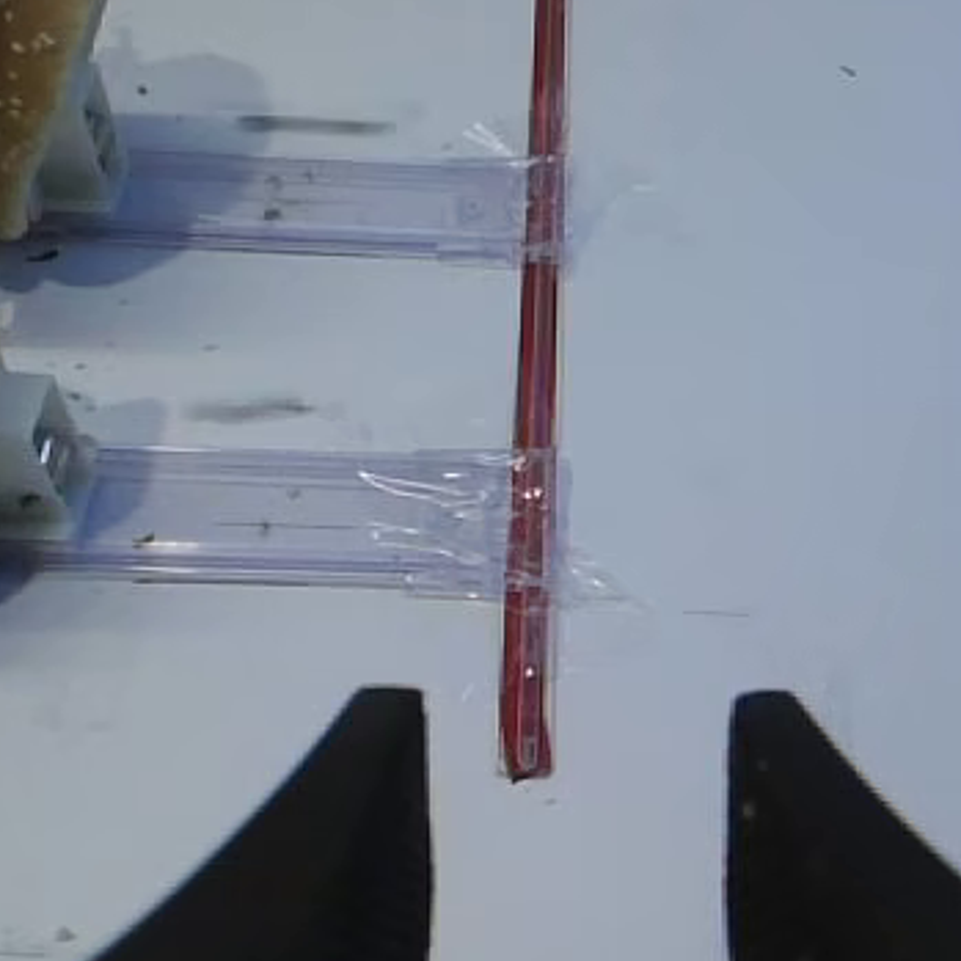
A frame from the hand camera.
The distance separating the red strip seen at (532, 353) from the fingertips is 257 mm.
